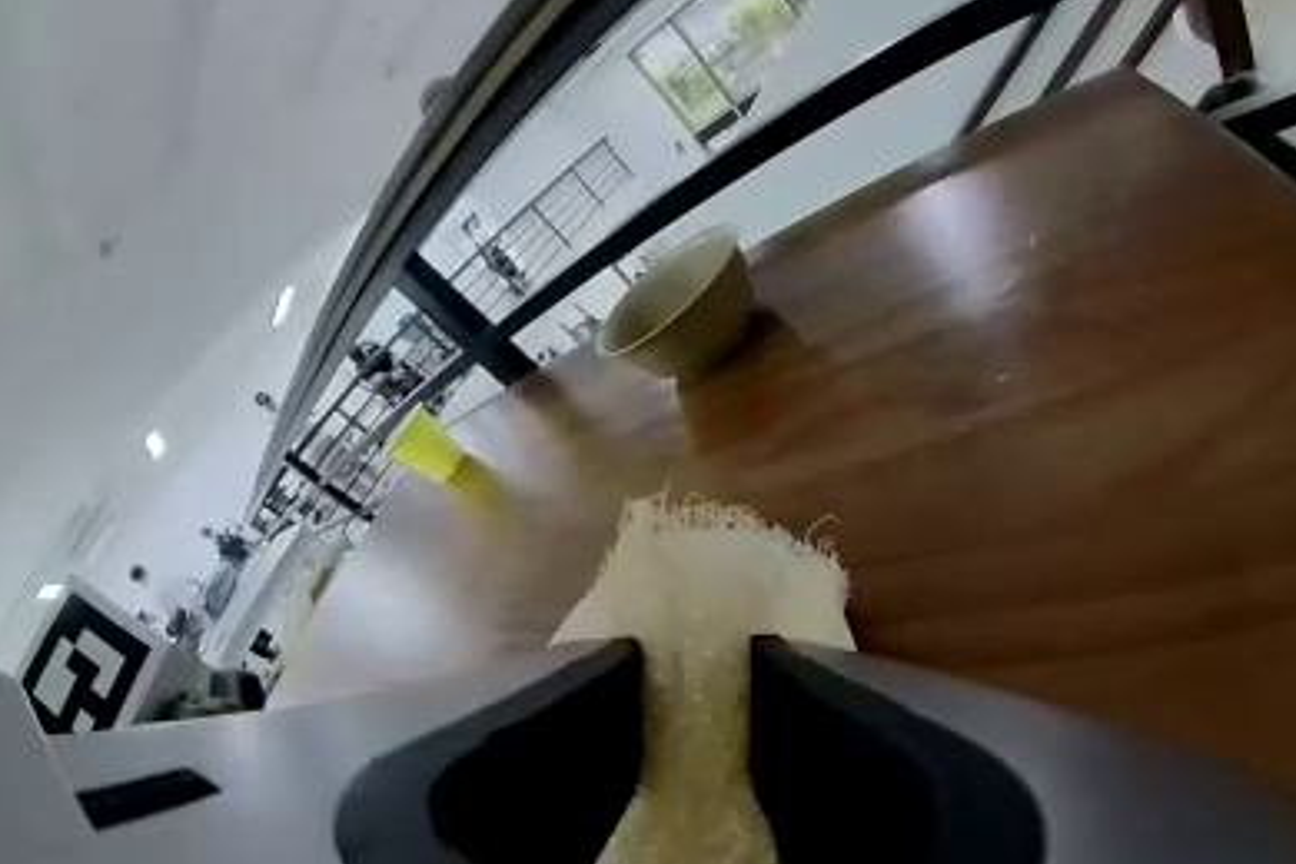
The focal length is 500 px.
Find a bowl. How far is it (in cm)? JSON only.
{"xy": [679, 317], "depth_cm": 26.9}
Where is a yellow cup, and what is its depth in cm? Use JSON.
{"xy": [423, 440], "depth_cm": 53.8}
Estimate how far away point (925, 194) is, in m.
0.282
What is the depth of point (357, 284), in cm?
69.0
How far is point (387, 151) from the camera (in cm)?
413.1
